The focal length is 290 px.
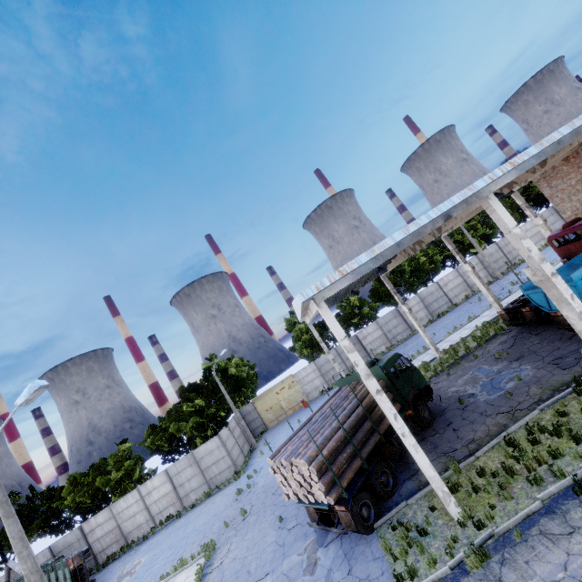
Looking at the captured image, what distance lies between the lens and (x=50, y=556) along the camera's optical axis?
2478 centimetres

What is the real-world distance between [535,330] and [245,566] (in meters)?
19.6

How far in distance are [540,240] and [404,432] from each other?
4066 centimetres

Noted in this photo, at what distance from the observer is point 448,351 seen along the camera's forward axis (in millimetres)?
21172

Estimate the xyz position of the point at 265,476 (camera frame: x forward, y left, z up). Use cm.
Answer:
(2134, 190, -1357)

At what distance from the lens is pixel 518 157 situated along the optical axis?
9625mm

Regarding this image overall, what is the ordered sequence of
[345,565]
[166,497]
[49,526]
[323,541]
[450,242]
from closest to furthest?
[345,565] → [323,541] → [450,242] → [166,497] → [49,526]

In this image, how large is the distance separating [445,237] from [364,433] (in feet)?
59.2

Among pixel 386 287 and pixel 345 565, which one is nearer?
pixel 345 565

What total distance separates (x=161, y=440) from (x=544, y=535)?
99.4ft

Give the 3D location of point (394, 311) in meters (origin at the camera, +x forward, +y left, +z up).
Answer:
(35.78, -12.69, -2.52)

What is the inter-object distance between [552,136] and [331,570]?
53.6ft

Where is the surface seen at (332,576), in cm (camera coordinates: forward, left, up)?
(959, -136, -942)

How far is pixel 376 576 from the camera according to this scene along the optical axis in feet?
28.4

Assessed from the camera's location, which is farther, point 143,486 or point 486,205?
point 143,486

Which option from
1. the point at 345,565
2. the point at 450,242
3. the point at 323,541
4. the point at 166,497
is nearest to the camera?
the point at 345,565

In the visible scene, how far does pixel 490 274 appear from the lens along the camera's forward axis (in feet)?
118

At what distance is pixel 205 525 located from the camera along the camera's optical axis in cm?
1961

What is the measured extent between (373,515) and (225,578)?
779 cm

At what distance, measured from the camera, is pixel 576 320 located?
9625 mm

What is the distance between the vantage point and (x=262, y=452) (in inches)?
1035

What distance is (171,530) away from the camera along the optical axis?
22453 mm

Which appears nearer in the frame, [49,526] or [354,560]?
[354,560]
